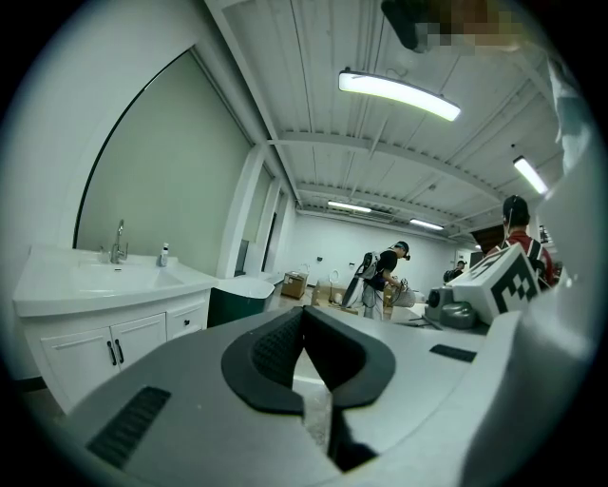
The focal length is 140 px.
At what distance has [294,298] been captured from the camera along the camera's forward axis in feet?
9.928

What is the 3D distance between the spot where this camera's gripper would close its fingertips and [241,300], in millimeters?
1102

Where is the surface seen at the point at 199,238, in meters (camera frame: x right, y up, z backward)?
(-1.056, 0.025, -1.301)

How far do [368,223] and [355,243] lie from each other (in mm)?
709

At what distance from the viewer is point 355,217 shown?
13.473 ft

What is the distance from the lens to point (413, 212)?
298.6 centimetres

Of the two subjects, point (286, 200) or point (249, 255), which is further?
point (286, 200)

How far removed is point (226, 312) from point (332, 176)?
2985mm

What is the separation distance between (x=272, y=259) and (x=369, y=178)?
2760mm

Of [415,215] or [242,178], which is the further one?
[415,215]

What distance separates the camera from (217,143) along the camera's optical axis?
1.220 meters

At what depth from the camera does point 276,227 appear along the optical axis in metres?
3.421

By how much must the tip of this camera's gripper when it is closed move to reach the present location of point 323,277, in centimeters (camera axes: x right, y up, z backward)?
(65.8, -104.2, -407.8)

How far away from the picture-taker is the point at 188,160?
965mm

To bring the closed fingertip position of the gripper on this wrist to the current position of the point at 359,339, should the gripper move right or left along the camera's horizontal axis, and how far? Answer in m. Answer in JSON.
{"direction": "right", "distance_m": 0.021}

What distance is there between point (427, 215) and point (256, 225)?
4024 millimetres

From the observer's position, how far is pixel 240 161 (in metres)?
1.709

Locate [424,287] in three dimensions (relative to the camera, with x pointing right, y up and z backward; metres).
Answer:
(4.021, -1.540, -3.721)

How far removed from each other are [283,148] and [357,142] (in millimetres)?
1184

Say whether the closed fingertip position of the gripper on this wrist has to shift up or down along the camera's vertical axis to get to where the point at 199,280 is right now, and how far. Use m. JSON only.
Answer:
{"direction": "down", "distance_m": 0.181}

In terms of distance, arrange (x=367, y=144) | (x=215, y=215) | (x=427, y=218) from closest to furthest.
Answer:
(x=215, y=215) < (x=367, y=144) < (x=427, y=218)

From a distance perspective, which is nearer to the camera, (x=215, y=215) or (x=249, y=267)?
(x=215, y=215)

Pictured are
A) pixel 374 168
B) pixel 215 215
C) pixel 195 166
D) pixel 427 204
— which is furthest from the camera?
pixel 427 204

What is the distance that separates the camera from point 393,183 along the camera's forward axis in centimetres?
249.3

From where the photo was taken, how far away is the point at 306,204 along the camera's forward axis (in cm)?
426.7

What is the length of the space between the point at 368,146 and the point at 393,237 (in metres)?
3.345

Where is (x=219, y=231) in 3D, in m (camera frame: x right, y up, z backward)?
(-0.991, 0.111, -1.612)
